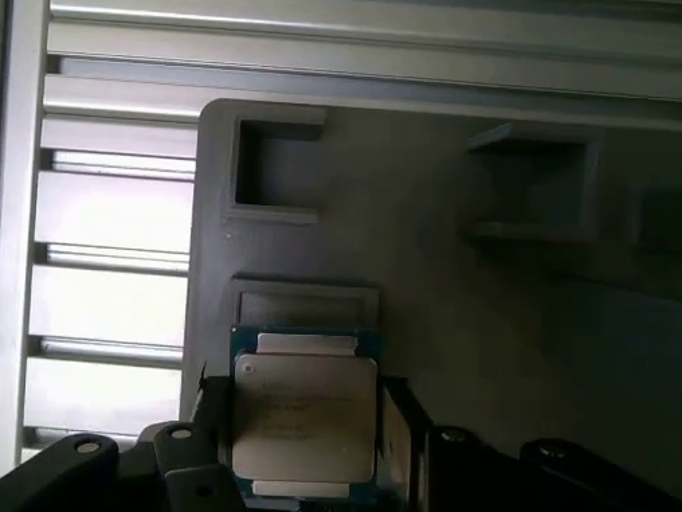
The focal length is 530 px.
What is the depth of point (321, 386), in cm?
15.6
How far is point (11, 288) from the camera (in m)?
0.225
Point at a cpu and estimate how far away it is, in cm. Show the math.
Position in the image: (305, 421)
Edge pixels: (303, 498), (307, 330)
Apparent size = sqrt((307 - 303)^2 + (498 - 330)^2) = 168 px
Actual size ≈ 5.0 cm
Distance from the camera = focal length * actual size / apparent size = 530 * 5.0 / 168 = 15.8 cm
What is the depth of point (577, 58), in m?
0.218
